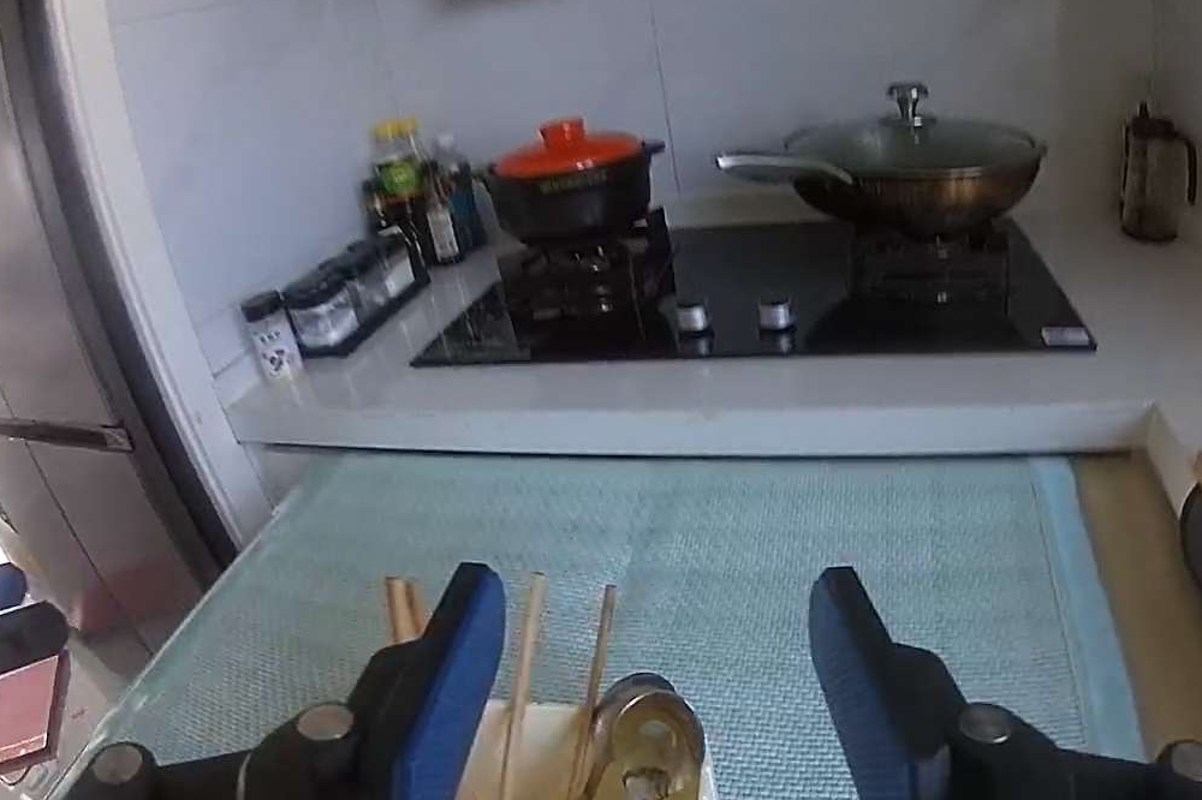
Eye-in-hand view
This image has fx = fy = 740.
Would a gripper starting at the left edge of the image have more or less risk of hitting the fridge @ column 40, row 400 than one at the right edge?
[A] less
[B] more
Answer: [B]
If the camera pans right, does the fridge @ column 40, row 400 leave the frame earlier or later than whatever is at the centre right now?
[A] earlier
[B] later
Answer: [A]
